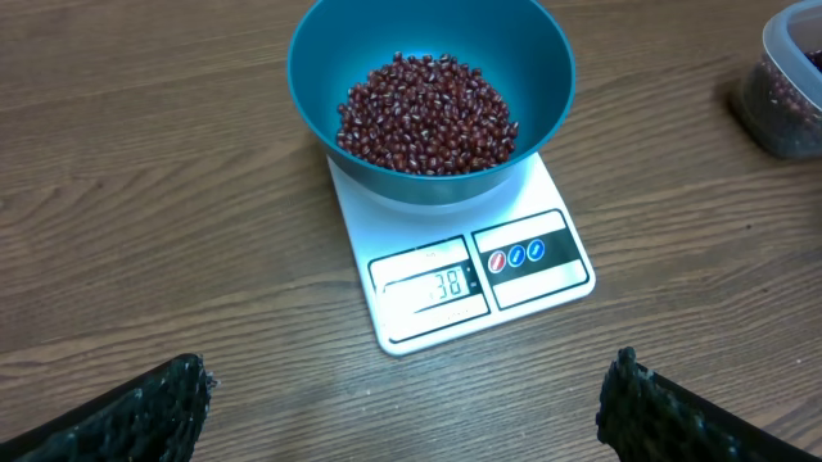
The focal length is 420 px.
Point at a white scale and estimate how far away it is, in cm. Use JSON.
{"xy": [469, 263], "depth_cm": 27.9}
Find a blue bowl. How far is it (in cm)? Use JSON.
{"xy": [504, 36], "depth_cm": 29.2}
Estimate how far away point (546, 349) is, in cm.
27.5
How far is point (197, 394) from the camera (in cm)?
9.2
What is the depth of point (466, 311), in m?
0.269
